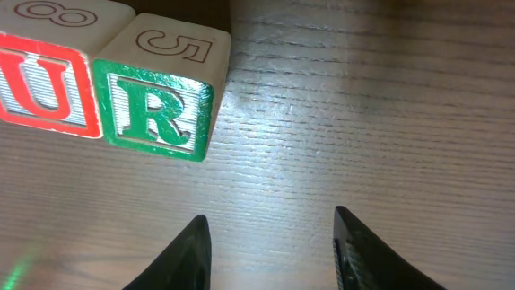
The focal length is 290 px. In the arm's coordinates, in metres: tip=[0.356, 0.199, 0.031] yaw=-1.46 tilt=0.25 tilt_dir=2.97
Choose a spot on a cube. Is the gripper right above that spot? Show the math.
Cube: at (161, 65)
Spot straight below the gripper: (269, 149)
Offset right in the picture ≈ -0.025 m
Offset up in the picture ≈ 0.054 m
Picture right, in the arm's axes = (cos(yaw), sin(yaw)) = (cos(-1.46), sin(-1.46)) = (0.111, -0.994)
Picture up, in the arm's axes = (-sin(yaw), cos(yaw)) = (0.994, 0.111)
Move = offset right * picture right + offset up * picture up = -0.025 * (0.111, -0.994) + 0.054 * (0.994, 0.111) = (0.051, 0.031) m
Goal = tip + move = (0.356, 0.199) + (0.051, 0.031) = (0.407, 0.230) m
Distance to move = sqrt(0.051^2 + 0.031^2) = 0.060 m
Lined up (within 0.02 m)? 0.060 >= 0.02, so no
